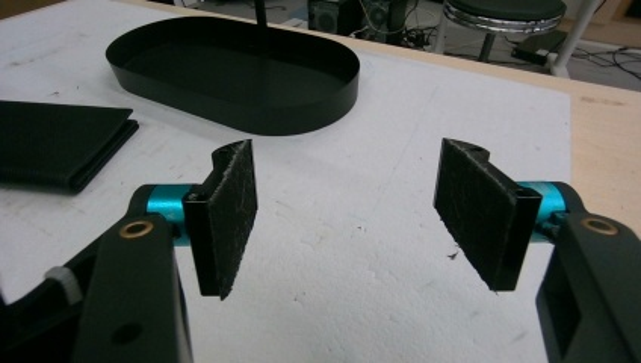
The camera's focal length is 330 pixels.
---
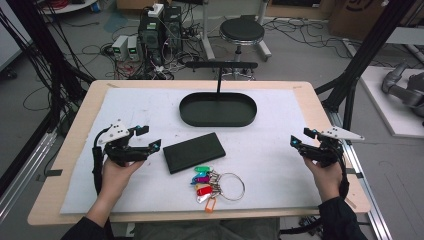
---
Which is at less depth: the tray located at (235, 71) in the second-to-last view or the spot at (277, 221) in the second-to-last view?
spot at (277, 221) in the second-to-last view
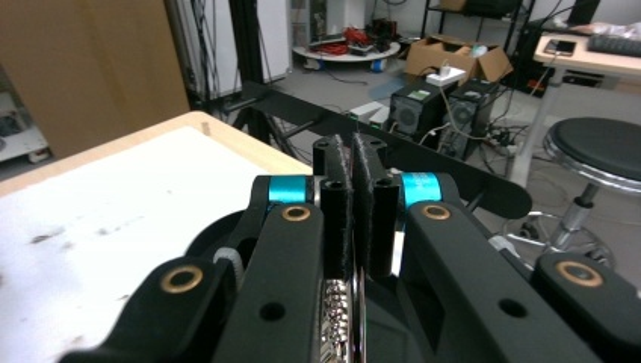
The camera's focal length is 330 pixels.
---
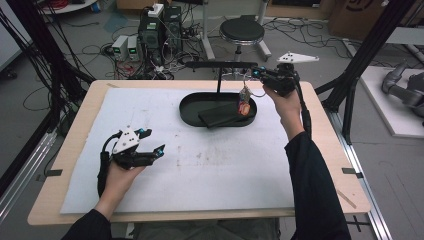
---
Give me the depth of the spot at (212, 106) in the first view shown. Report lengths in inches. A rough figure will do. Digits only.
12
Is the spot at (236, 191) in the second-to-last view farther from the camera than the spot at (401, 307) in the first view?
yes
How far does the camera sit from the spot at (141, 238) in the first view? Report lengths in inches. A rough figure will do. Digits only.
3
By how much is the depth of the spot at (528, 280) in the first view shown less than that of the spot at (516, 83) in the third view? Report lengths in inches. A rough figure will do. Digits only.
90
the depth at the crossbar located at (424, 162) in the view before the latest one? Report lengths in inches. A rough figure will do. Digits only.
9
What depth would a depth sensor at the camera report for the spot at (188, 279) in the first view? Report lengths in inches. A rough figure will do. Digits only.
8
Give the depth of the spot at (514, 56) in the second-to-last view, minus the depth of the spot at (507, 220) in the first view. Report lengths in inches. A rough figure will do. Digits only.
93
